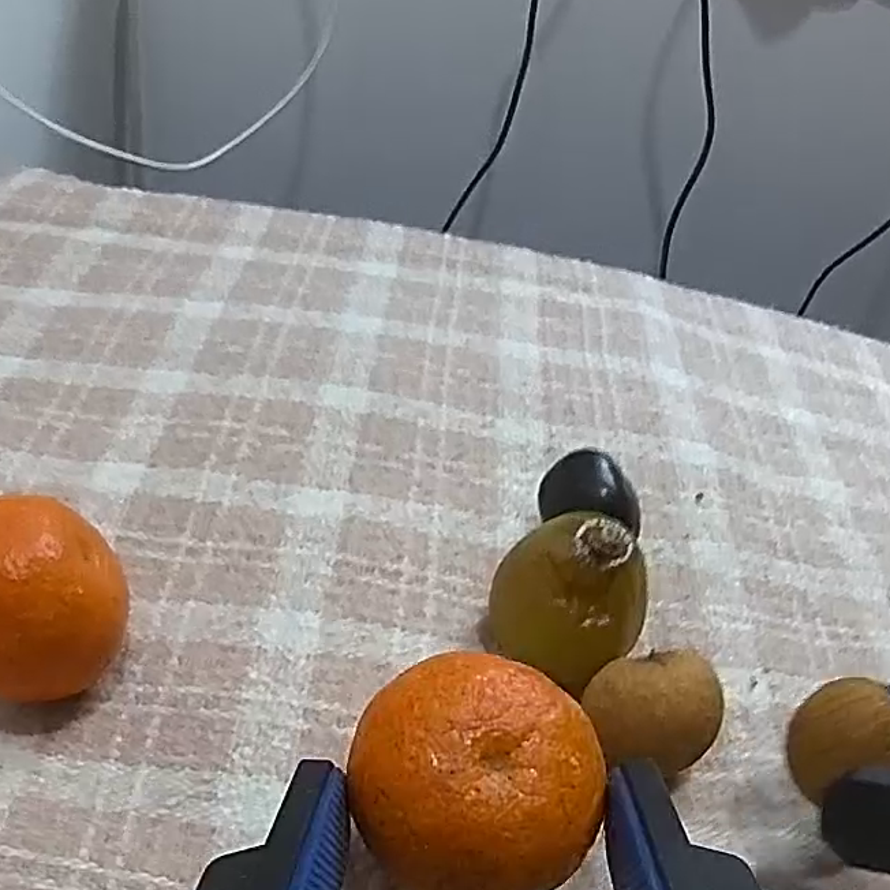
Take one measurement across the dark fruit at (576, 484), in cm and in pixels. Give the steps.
True size ≈ 2.2 cm
Opposite edges: (542, 479), (637, 495)
Size in pixels = √((637 − 542)² + (495 − 479)²) = 96 px
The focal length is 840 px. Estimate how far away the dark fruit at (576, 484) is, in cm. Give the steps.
Distance from the camera = focal length × true size ÷ size in pixels = 840 × 2.2 ÷ 96 = 19.3 cm
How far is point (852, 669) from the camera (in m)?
0.188
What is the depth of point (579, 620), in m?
0.158
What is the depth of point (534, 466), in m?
0.213
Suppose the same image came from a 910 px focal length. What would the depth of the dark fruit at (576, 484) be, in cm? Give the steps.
Distance from the camera = focal length × true size ÷ size in pixels = 910 × 2.2 ÷ 96 = 20.9 cm
